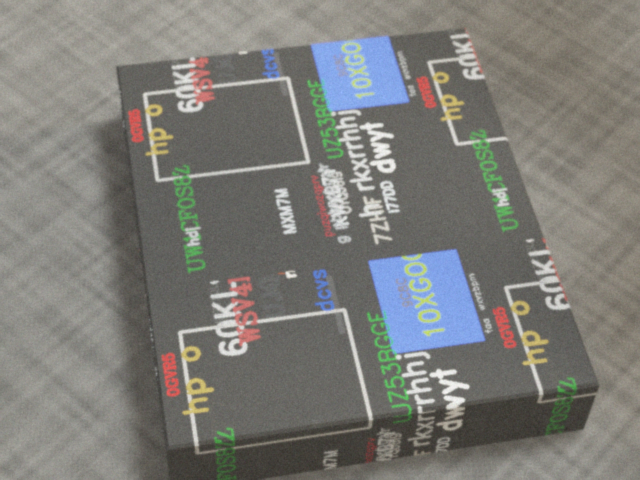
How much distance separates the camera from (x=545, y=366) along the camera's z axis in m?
0.35

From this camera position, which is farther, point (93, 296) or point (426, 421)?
point (93, 296)

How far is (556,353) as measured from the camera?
1.165 ft

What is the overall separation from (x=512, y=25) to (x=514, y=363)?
162 millimetres

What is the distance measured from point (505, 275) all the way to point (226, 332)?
8.0cm

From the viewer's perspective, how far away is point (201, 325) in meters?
0.36

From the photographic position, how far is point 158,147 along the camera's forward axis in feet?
1.30

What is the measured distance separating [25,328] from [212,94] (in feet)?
0.30

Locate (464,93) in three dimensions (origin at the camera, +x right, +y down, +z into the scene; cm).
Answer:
(4.5, -4.6, 41.5)

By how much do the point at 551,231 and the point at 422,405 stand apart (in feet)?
0.31

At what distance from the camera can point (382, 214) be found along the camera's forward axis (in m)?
0.38

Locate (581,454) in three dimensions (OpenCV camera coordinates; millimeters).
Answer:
(72, 59, 364)

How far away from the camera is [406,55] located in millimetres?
425

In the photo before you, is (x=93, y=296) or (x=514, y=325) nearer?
(x=514, y=325)

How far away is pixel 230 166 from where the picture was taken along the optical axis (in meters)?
0.39

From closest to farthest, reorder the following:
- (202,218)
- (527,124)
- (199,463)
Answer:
(199,463) < (202,218) < (527,124)

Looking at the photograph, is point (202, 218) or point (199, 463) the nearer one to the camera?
point (199, 463)

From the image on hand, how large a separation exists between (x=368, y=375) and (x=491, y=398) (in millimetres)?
33

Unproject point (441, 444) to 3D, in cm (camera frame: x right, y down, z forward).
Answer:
(3.3, 5.5, 35.9)

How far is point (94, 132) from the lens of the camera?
1.422 feet

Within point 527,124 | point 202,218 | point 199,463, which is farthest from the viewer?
point 527,124

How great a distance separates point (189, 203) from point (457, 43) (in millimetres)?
108

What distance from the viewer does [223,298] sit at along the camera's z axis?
1.192ft
